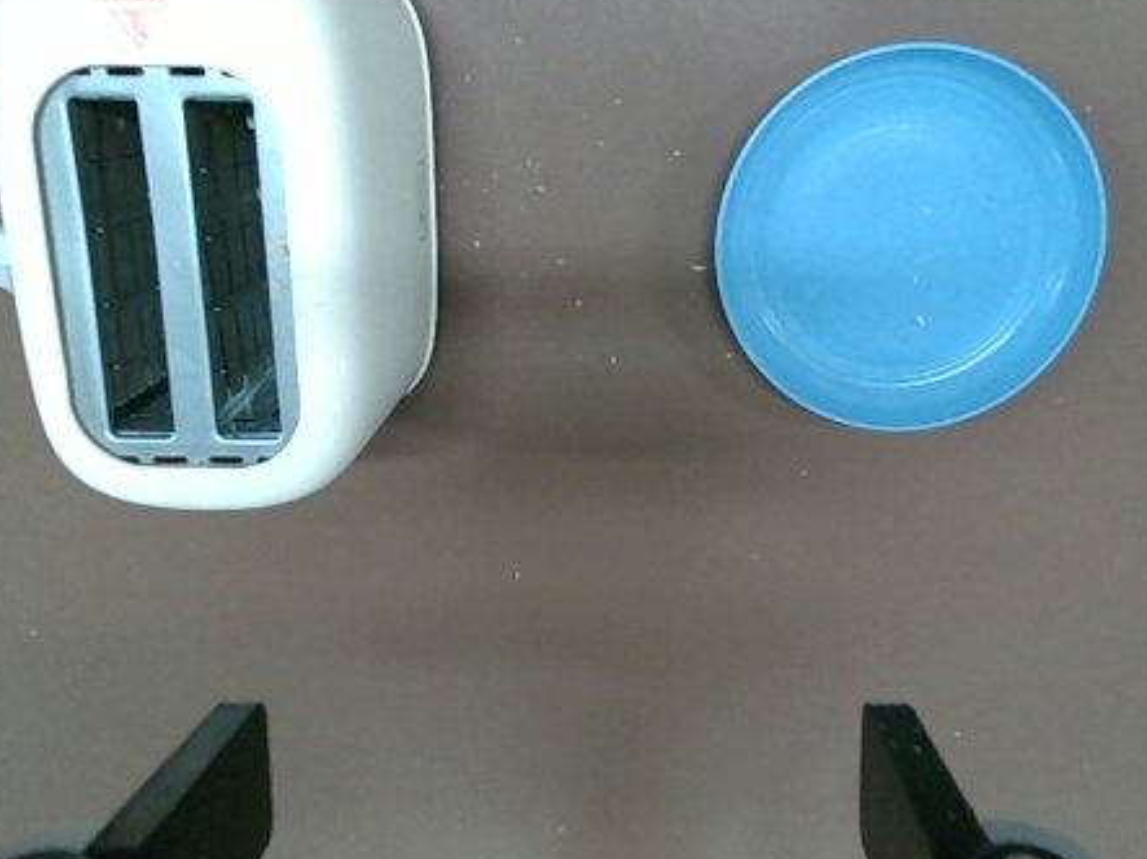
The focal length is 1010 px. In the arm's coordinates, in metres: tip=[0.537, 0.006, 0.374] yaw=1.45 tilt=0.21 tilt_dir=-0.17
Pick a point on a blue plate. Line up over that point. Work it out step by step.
Blue plate: pixel (915, 205)
Spot straight below the gripper: (617, 251)
Offset right in the image ~ 0.154 m
Offset up in the image ~ 0.022 m
Image right, in the arm's axes = (cos(yaw), sin(yaw)) = (cos(1.45), sin(1.45)) = (0.121, 0.993)
Image up, in the arm's axes = (-sin(yaw), cos(yaw)) = (-0.993, 0.121)
Move = offset right * image right + offset up * image up = 0.154 * (0.121, 0.993) + 0.022 * (-0.993, 0.121) = (-0.003, 0.156) m
New position = tip + move = (0.537, 0.006) + (-0.003, 0.156) = (0.534, 0.162) m
Length of the move = sqrt((-0.003)**2 + 0.156**2) = 0.156 m
Already lined up (within 0.02 m)? 0.156 >= 0.02, so no
